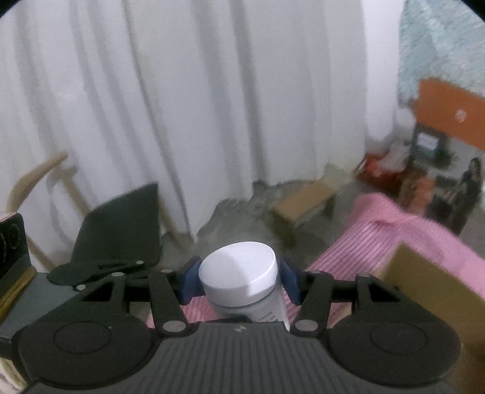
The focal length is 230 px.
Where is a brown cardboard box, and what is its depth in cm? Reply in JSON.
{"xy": [415, 270], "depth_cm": 23.9}
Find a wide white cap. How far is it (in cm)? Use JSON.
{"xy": [235, 264], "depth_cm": 11.4}
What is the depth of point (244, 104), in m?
0.981
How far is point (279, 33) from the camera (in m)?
0.819
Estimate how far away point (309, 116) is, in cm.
115.0
